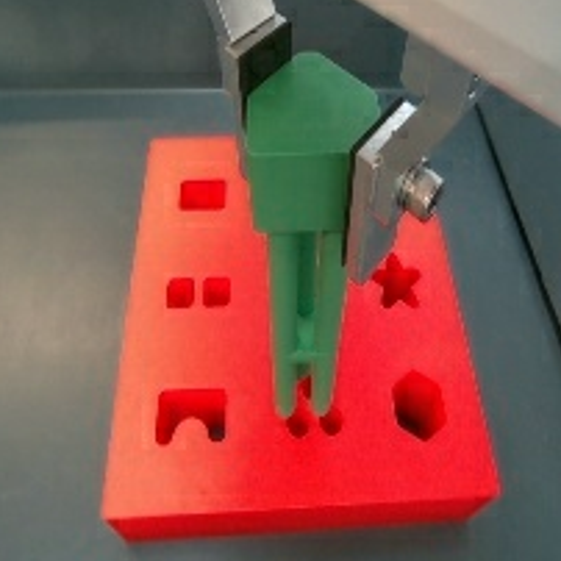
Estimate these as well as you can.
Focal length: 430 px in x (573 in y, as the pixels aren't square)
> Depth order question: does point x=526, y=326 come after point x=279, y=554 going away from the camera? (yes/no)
Yes.
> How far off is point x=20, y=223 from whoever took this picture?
I'd say 38.3 cm.
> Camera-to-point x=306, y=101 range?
Estimated at 13.4 cm.
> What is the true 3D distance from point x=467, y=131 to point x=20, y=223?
Best guess: 44.2 cm.
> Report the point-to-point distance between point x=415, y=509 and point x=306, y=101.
Estimated: 20.4 cm.
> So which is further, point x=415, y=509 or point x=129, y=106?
Point x=129, y=106 lies farther out.
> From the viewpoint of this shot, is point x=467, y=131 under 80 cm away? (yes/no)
Yes.
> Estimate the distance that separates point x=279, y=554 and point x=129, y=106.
~35.9 cm
